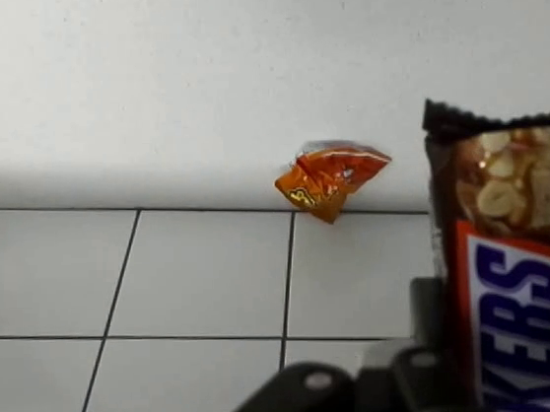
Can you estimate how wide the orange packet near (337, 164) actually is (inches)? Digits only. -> 4.3
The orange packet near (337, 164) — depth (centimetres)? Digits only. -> 85.9
